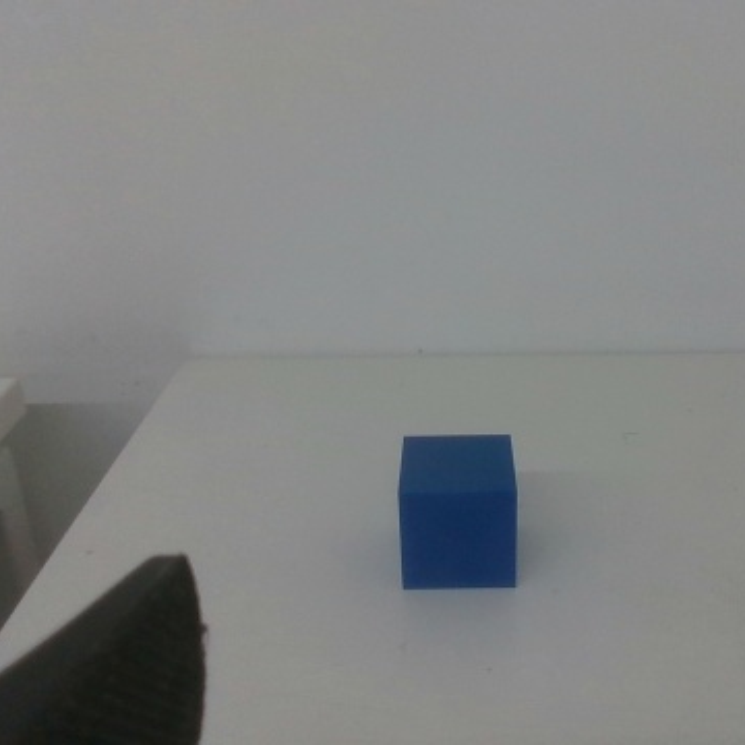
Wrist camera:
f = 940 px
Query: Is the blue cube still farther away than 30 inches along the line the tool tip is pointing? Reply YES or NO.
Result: NO
